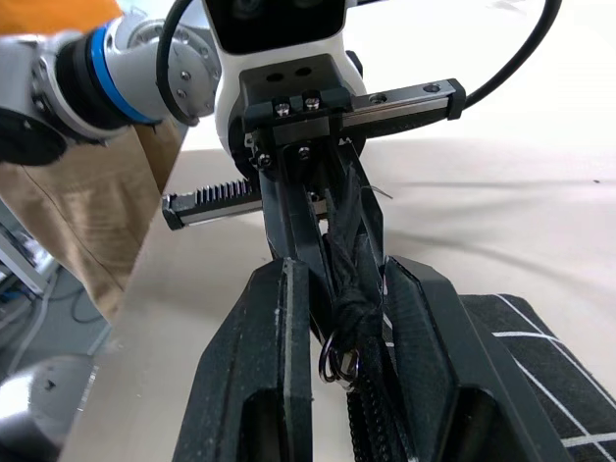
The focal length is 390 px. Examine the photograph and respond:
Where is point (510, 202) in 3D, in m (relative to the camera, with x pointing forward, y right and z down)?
(0.249, 0.130, -0.018)

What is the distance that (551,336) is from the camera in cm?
14.2

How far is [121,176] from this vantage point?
0.68 meters

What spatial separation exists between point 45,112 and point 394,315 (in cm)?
25.2

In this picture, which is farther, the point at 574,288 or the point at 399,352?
the point at 574,288

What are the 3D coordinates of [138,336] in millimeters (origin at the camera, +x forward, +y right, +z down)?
(216, -95, 59)

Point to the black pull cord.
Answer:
(349, 309)

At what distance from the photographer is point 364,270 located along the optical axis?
0.09m

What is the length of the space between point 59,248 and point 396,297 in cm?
84.5

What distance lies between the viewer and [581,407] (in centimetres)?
11.7

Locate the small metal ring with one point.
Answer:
[337, 364]

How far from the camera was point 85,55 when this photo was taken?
0.685 feet

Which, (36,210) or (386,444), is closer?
(386,444)

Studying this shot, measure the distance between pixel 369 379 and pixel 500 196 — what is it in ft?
0.71

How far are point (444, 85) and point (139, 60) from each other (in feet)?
0.52

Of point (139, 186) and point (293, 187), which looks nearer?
point (293, 187)

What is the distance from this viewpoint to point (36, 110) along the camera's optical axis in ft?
0.76

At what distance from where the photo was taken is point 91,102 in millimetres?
224

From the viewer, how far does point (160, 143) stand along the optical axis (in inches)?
30.57
